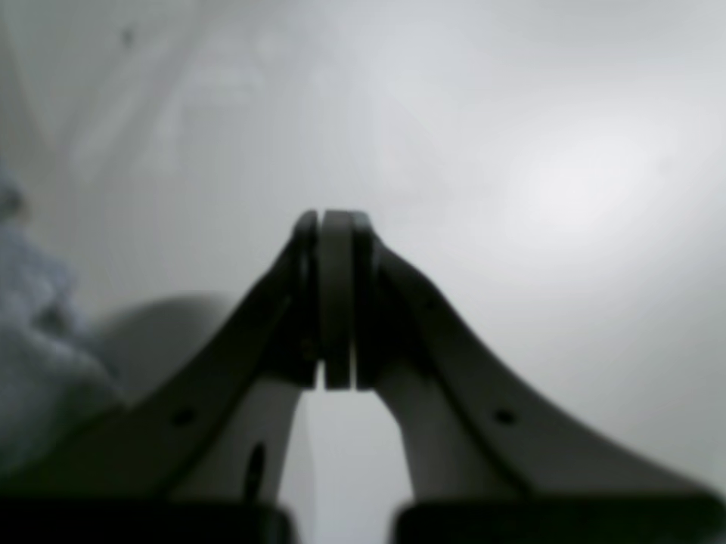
Prompt: how far is it the surface at (96, 467) to the surface at (206, 331)
A rough figure will do.
Response: ~10 centimeters

Prompt: Depth estimate for the surface at (246, 211), please. A rough figure will do.
Response: ~15 centimeters

Prompt: How far from the camera would you say the surface at (63, 196) is? A rough figure will do.
Response: ~14 centimeters

Prompt: Check whether the distance from the camera to the surface at (206, 331) is below 25 centimeters. (Y/N)
Response: Y

